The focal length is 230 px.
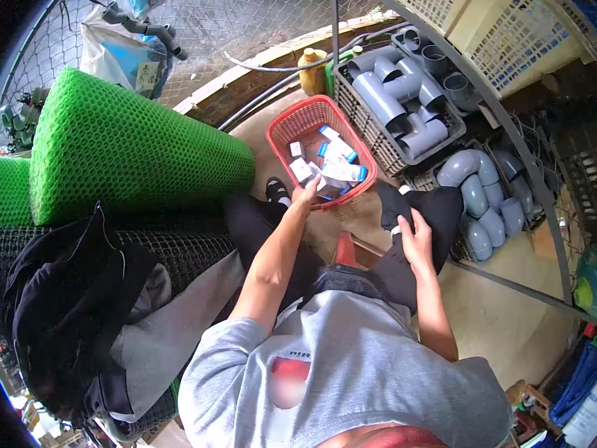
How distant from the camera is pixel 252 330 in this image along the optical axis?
28.9cm

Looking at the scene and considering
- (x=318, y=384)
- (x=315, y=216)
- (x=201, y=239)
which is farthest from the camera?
(x=315, y=216)

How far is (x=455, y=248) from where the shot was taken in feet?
2.819

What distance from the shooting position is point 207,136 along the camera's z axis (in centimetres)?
80.2

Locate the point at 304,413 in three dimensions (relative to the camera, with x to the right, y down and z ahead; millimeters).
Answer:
(0, 175, 160)

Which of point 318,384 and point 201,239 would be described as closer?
point 318,384

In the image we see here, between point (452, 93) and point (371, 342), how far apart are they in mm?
858

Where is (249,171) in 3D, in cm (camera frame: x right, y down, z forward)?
(-23.7, -25.2, 107.3)

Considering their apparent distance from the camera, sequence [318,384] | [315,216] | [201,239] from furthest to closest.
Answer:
[315,216]
[201,239]
[318,384]

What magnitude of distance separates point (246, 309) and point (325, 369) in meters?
0.184

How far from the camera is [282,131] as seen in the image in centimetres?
98.6

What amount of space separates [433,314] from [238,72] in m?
1.258

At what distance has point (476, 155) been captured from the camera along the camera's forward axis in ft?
2.211

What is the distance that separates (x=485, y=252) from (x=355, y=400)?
2.868 ft

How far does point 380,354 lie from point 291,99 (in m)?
1.234

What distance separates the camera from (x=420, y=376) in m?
0.198

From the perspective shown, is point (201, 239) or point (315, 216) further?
point (315, 216)

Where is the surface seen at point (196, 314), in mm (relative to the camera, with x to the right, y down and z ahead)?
(-214, 185, 417)

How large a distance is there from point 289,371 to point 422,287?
336 mm

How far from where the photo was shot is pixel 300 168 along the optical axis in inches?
36.41

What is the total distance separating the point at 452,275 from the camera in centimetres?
110.1

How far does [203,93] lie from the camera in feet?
3.255
